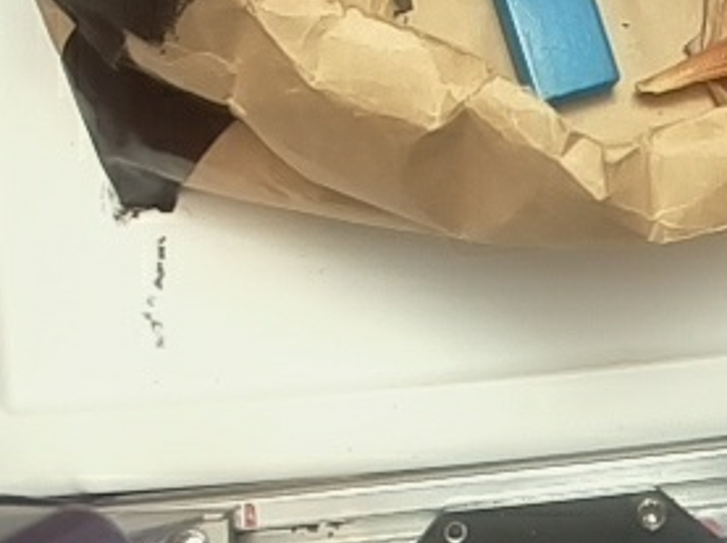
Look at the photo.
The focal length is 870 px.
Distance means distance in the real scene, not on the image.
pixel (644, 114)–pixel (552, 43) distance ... 3 cm
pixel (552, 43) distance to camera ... 24 cm
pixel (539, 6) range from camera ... 24 cm
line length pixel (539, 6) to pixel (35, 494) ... 21 cm
